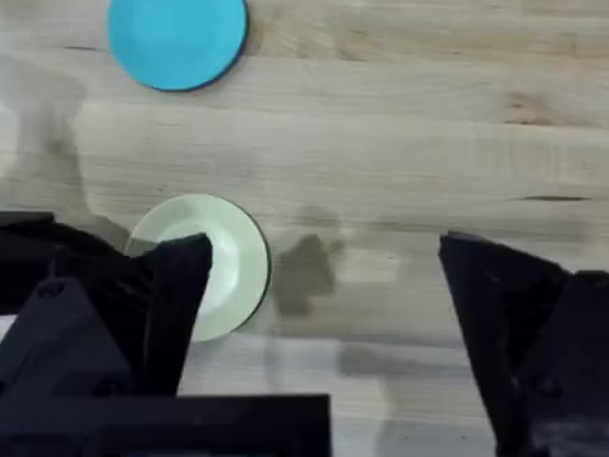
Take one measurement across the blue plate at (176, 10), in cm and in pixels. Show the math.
Physical size ~ 11.4 cm
Opposite edges: (107, 30), (245, 30)
Size in the image = 245 - 107 = 138 px
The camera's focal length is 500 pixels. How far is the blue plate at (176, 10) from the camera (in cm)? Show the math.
Distance from the camera = focal length * physical size / size in the image = 500 * 11.4 / 138 = 41.3 cm
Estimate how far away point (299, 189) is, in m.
0.403
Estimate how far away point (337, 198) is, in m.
0.401
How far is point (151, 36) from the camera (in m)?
0.413
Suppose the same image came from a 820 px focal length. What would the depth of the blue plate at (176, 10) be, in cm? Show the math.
Distance from the camera = focal length * physical size / size in the image = 820 * 11.4 / 138 = 67.7 cm
